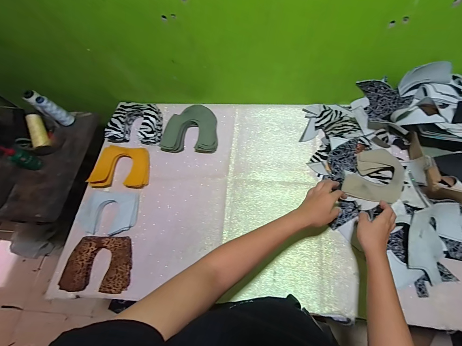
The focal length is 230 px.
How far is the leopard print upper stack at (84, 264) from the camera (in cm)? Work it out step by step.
Edge pixels: (64, 267), (132, 267)
Real size ≈ 17.5 cm
Size in pixels = 132 − 64 = 68 px
Depth = focal length × real size ÷ size in pixels = 230 × 17.5 ÷ 68 = 59.2 cm
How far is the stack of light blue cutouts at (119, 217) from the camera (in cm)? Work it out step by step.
Edge pixels: (78, 214), (137, 214)
Real size ≈ 16.4 cm
Size in pixels = 137 − 78 = 59 px
Depth = focal length × real size ÷ size in pixels = 230 × 16.4 ÷ 59 = 63.9 cm
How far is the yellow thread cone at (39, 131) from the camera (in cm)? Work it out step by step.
Edge pixels: (33, 113), (42, 147)
Real size ≈ 11.0 cm
Size in pixels = √((42 − 33)² + (147 − 113)²) = 35 px
Depth = focal length × real size ÷ size in pixels = 230 × 11.0 ÷ 35 = 72.3 cm
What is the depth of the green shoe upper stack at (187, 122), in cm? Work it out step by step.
Edge pixels: (160, 141), (218, 141)
Real size ≈ 18.2 cm
Size in pixels = 218 − 160 = 58 px
Depth = focal length × real size ÷ size in pixels = 230 × 18.2 ÷ 58 = 72.2 cm
